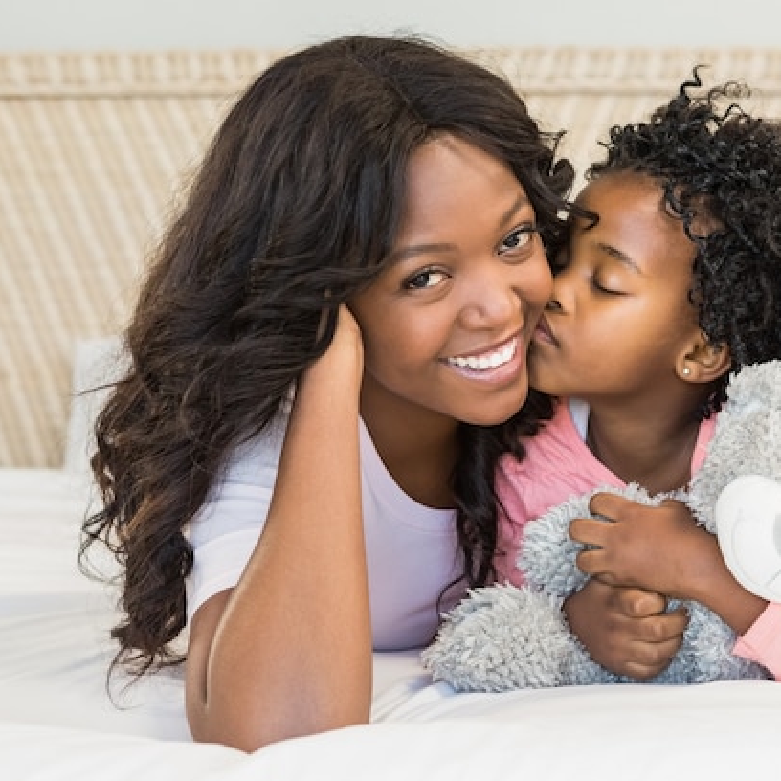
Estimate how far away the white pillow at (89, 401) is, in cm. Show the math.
Edge pixels: (99, 338), (85, 474)
Real size ≈ 22.0 cm
Size in the image = √((99 - 85)² + (474 - 338)²) = 137 px
Focal length ≈ 1540 px
Distance from the camera = focal length × real size / size in the image = 1540 × 22.0 / 137 = 247.3 cm
